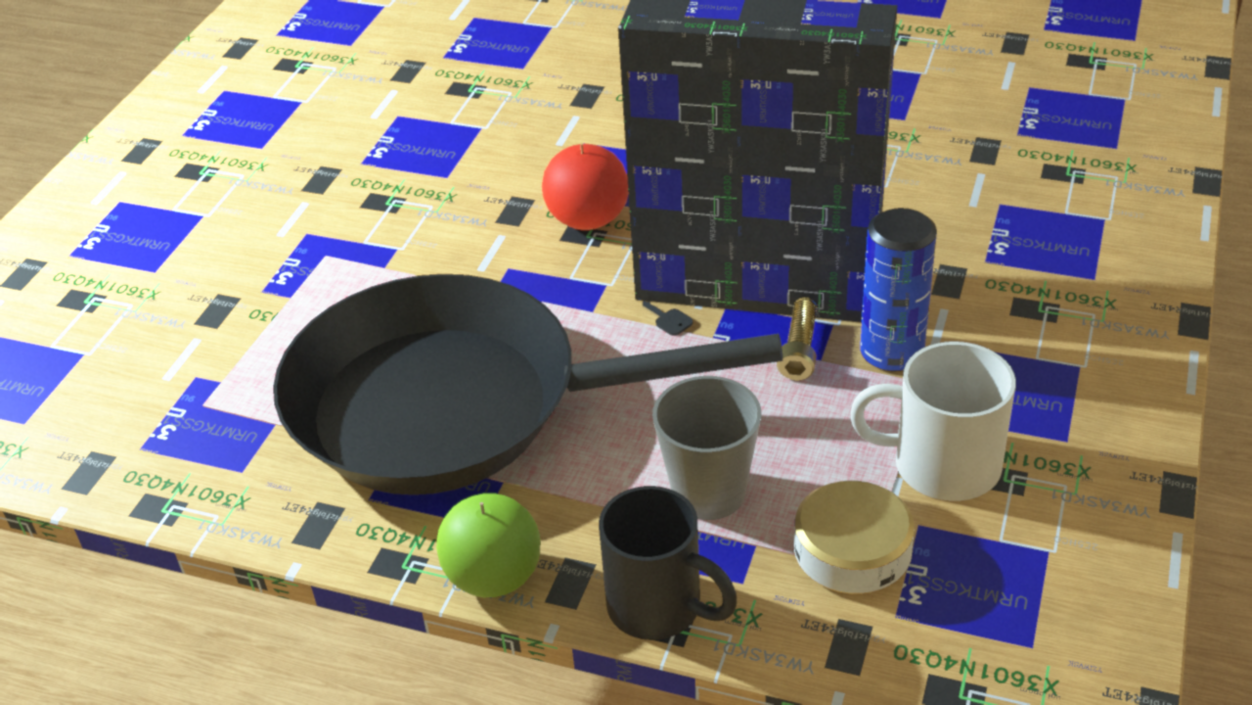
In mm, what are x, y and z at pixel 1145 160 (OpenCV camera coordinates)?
(496, -183, 1466)

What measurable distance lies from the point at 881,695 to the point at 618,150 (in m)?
0.68

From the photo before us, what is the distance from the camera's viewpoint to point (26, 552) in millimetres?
2321

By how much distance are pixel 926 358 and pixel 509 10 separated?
2.596 feet

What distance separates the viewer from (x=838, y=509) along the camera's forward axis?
1109 millimetres

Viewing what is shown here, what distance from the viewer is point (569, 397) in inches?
49.71

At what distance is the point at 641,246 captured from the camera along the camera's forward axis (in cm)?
130.8

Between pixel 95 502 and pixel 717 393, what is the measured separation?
0.49 meters

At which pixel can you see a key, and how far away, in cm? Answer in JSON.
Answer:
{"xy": [669, 319], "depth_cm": 132.3}

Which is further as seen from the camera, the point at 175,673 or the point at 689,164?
the point at 175,673

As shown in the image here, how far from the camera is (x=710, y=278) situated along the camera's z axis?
4.317ft

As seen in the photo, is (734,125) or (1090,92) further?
(1090,92)

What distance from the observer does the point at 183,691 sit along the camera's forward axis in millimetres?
2115

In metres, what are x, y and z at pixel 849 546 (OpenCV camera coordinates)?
(0.158, 0.137, 1.083)

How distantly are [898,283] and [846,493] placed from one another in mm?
183

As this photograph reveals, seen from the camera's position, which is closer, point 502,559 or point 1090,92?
point 502,559

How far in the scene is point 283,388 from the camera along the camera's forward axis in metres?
1.23

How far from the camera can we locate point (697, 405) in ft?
3.80
